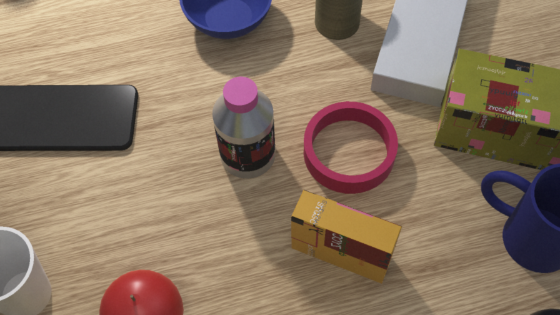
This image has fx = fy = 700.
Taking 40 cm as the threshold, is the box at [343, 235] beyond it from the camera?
Yes
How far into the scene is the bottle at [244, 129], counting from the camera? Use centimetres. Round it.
62 cm
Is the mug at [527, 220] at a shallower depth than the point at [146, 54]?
Yes
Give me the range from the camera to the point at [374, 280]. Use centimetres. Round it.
64 cm
